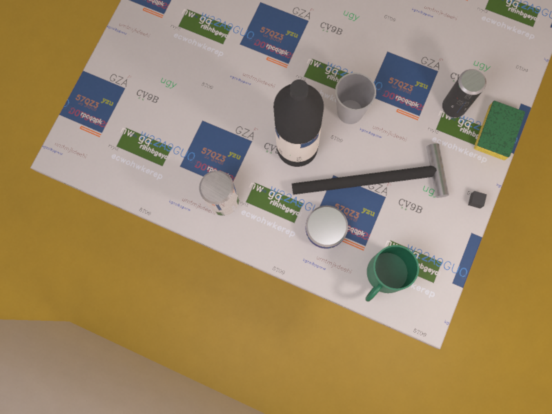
Depth estimate for the can at (219,192), please. Measure in centimeters. Reply in plain English.
It's roughly 109.3cm from the lens.
Depth estimate for pixel (226,373), please. Measure in centimeters. Reply in plain English.
It's roughly 180.2cm from the lens.
Depth estimate for the hammer at (384,177), please. Measure in centimeters. Reply in plain English.
It's roughly 119.0cm from the lens.
Depth estimate for the cube at (477,199), please. Measure in centimeters. Reply in plain English.
It's roughly 117.5cm from the lens.
Depth estimate for the bottle at (298,123), please. Measure in centimeters. Reply in plain English.
It's roughly 98.5cm from the lens.
Depth estimate for pixel (520,159), please. Measure in centimeters. Reply in plain English.
It's roughly 191.6cm from the lens.
At what distance from the camera does pixel (399,160) appear, in centimeters? Reply in plain English.
That's 122.2cm.
